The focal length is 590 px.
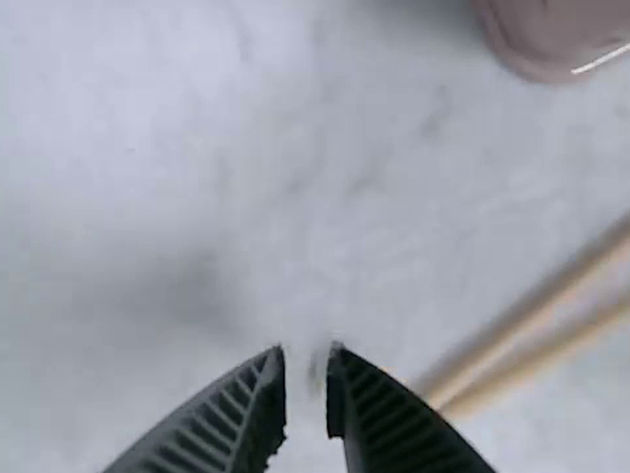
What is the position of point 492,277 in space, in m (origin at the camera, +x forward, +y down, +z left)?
(0.160, 0.011, -0.048)

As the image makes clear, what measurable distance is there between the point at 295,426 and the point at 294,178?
0.070 metres

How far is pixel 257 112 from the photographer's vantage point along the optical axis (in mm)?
160

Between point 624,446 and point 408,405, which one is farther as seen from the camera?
point 624,446

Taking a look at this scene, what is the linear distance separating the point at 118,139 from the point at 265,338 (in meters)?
0.067

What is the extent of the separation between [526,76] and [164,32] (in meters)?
0.095

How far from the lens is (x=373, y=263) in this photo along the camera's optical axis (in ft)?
0.530

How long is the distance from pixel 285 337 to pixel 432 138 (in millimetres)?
67

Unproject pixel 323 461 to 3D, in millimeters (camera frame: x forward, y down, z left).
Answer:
(166, 64, -2)

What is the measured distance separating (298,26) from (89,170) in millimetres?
68

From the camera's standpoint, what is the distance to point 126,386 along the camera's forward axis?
0.168 metres

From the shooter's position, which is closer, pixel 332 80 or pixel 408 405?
pixel 408 405

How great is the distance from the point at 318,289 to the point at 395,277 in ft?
0.071

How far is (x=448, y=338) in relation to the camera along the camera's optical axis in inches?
6.38

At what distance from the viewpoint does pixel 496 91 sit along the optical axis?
0.156 m

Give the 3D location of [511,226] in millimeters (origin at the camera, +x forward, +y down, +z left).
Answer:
(159, -3, -53)

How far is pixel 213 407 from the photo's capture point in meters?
0.108

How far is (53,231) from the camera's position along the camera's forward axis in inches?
6.53

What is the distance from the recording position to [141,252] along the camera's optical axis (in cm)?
16.5

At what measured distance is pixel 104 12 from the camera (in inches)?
6.31
